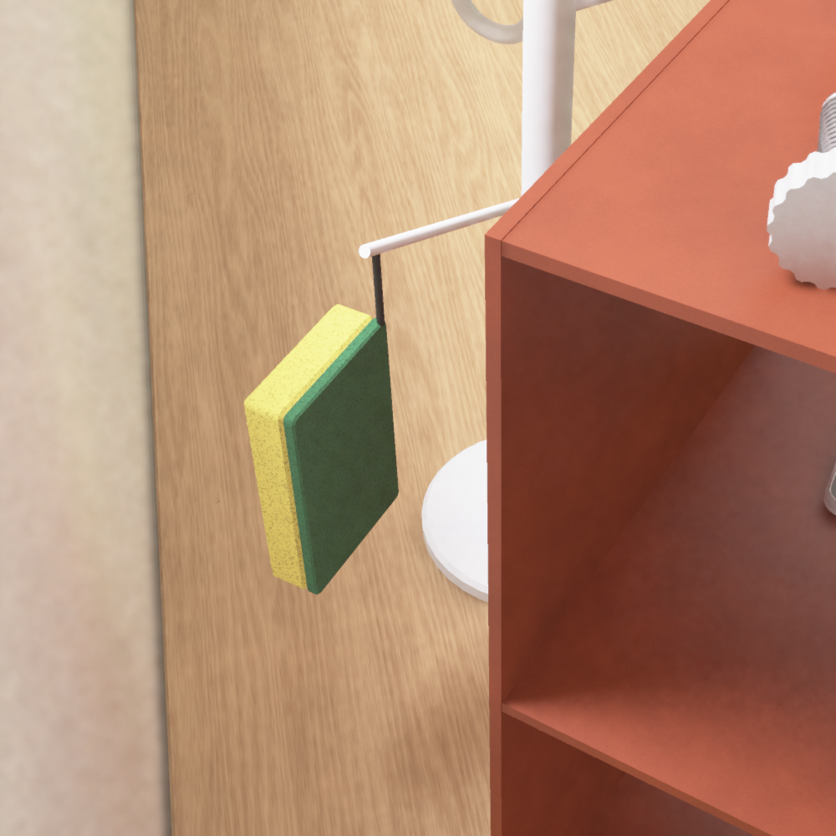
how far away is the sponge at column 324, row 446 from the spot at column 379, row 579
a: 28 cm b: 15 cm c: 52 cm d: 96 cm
a

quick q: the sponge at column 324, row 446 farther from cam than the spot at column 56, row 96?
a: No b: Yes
a

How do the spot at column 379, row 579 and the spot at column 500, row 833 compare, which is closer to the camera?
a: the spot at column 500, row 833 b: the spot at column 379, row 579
a

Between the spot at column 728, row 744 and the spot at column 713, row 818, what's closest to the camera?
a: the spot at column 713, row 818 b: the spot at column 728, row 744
b

